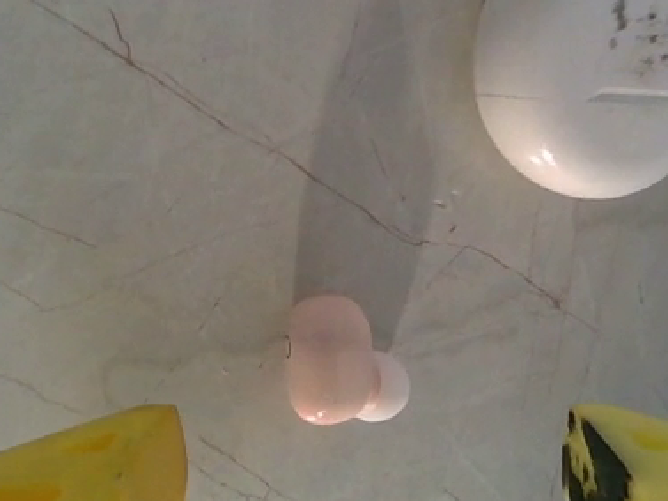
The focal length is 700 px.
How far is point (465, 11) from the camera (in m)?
0.126
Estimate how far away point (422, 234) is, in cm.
12.9
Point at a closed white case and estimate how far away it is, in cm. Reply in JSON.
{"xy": [601, 59], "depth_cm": 11.3}
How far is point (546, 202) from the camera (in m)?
0.140
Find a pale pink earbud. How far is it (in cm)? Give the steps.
Pixel: (337, 383)
Endpoints: (348, 298), (348, 420)
Apparent span = 420 − 298 = 122 px
Actual span ≈ 2.0 cm
Depth = focal length × actual span / apparent span = 700 × 2.0 / 122 = 11.5 cm
